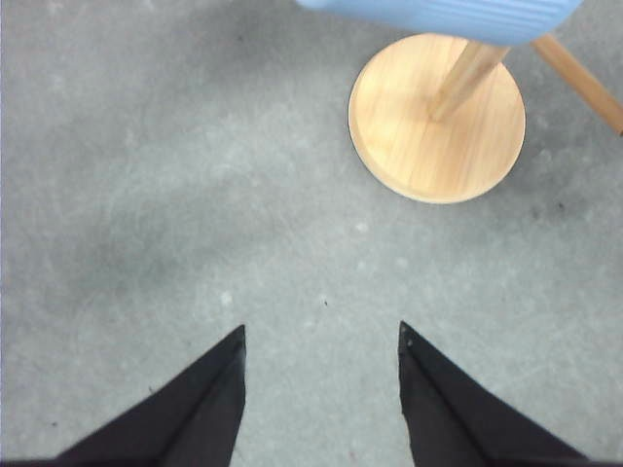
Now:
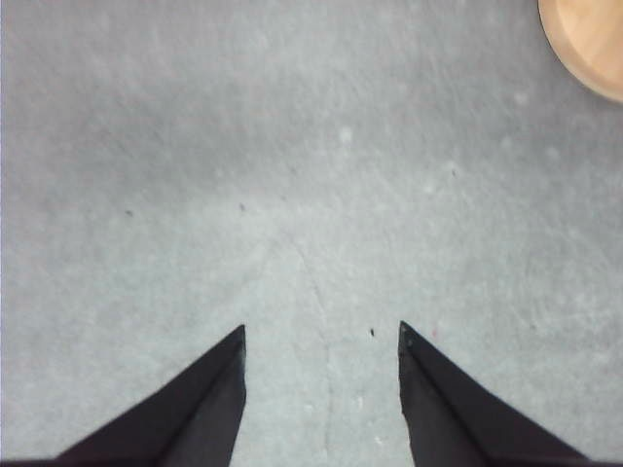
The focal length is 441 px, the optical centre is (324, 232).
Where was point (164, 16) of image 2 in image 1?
[51, 248]
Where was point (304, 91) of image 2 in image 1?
[181, 274]
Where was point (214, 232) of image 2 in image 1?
hidden
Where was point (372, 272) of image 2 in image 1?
[279, 414]
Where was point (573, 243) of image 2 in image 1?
[446, 333]
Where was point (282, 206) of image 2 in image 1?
hidden
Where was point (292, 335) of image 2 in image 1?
out of view
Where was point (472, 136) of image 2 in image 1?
[332, 269]
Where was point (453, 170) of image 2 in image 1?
[324, 302]
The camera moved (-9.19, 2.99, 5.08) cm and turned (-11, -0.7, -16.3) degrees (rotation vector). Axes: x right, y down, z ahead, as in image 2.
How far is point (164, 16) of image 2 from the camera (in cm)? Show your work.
Match in image 1: (51, 248)
Lens distortion: small
Without the rotation = (51, 248) rotated by (11, 0.7, 16.3) degrees = (69, 85)
Parallax in x = 69 - 164 = -95 px
Pixels from centre = 69 - 324 = -255 px
Depth = (focal length * move right - pixels from centre * move ahead) / parallax = (441 * (-9.19) - (-255) * 5.08) / (-95) = (-4052.79 - (-1295.4)) / (-95) = -2757.39 / (-95) = 29.0 cm
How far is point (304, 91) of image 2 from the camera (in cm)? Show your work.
Match in image 1: (181, 274)
Lens distortion: small
Without the rotation = (181, 274) rotated by (11, 0.7, 16.3) degrees = (192, 149)
Parallax in x = 192 - 304 = -112 px
Pixels from centre = 192 - 324 = -132 px
Depth = (focal length * move right - pixels from centre * move ahead) / parallax = (441 * (-9.19) - (-132) * 5.08) / (-112) = (-4052.79 - (-670.56)) / (-112) = -3382.23 / (-112) = 30.2 cm
